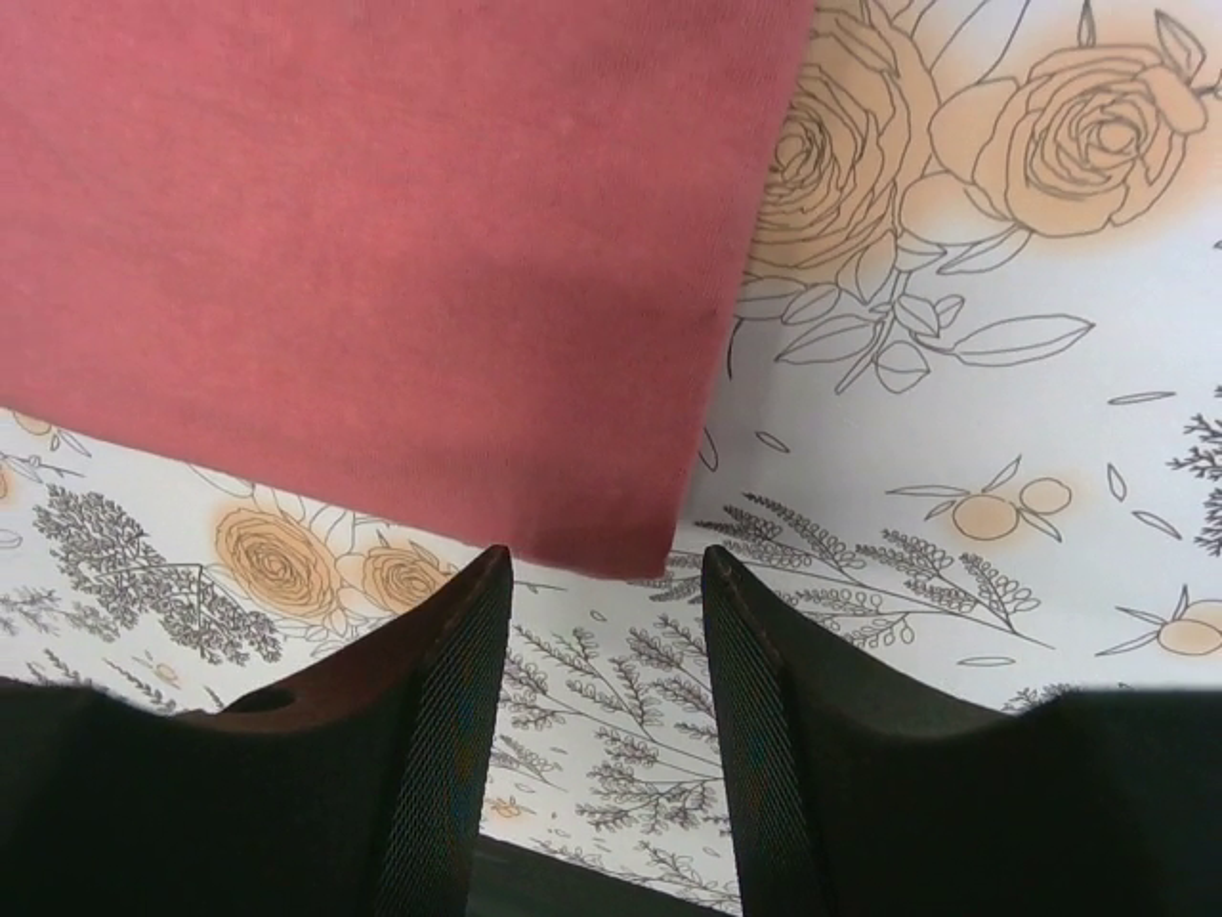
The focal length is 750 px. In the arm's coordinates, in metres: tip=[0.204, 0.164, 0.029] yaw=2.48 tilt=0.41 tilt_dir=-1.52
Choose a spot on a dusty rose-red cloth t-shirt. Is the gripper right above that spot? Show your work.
Dusty rose-red cloth t-shirt: at (396, 258)
Where the gripper would land: (613, 545)
Gap right in the image ≈ -0.037 m
Gap up in the image ≈ 0.057 m
Image right, in the arm's axes = (cos(yaw), sin(yaw)) = (cos(2.48), sin(2.48)) = (-0.789, 0.614)
Image up, in the arm's axes = (-sin(yaw), cos(yaw)) = (-0.614, -0.789)
Move = gap right × image right + gap up × image up = -0.037 × (-0.789, 0.614) + 0.057 × (-0.614, -0.789) = (-0.006, -0.068) m
Goal = tip + move = (0.204, 0.164) + (-0.006, -0.068) = (0.198, 0.096) m
Length of the move = √((-0.006)² + (-0.068)²) = 0.068 m
Lined up (within 0.02 m)? 0.068 ≥ 0.02, so no
